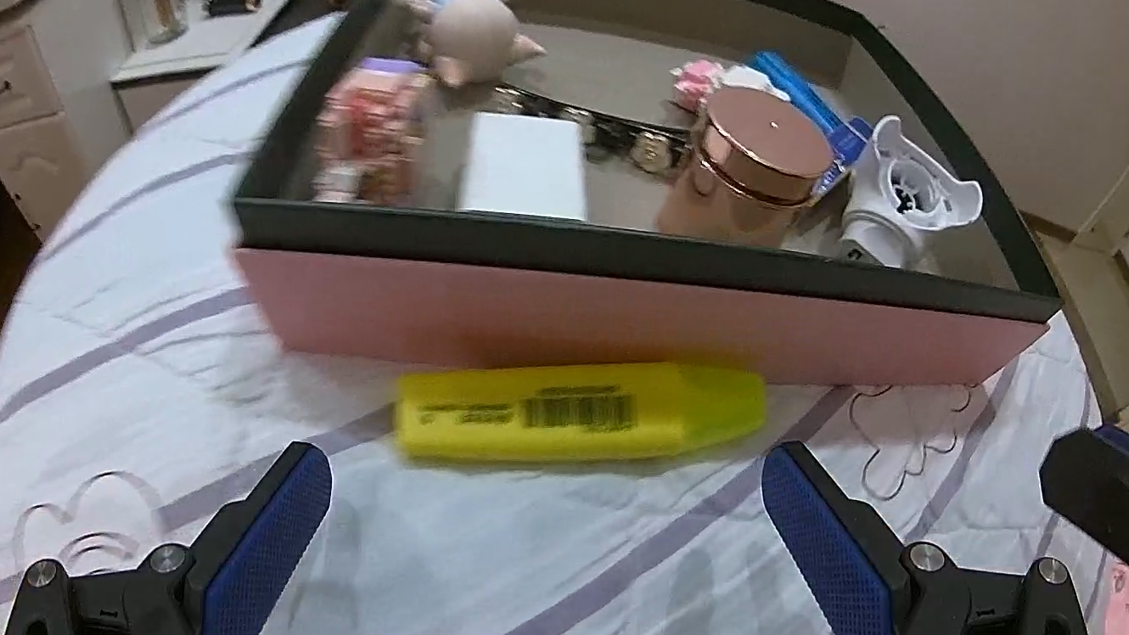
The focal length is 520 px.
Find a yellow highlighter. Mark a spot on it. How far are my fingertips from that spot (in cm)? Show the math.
Where the fingertips would meet: at (541, 431), depth ~ 13.1 cm
Yellow highlighter: at (542, 413), depth ~ 13.2 cm
Ahead = object depth - fingertip depth = 13.2 - 13.1 = 0.1 cm
Right of the fingertips ~ 0.0 cm
Down from the fingertips ~ -0.5 cm
Straight-line distance = sqrt(ahead**2 + right**2 + down**2) = sqrt(0.1**2 + 0.0**2 + (-0.5)**2) = 0.5 cm
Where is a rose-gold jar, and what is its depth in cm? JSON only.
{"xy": [759, 156], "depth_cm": 13.9}
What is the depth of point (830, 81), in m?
0.293
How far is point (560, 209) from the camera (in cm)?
15.7
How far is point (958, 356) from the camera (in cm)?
15.0
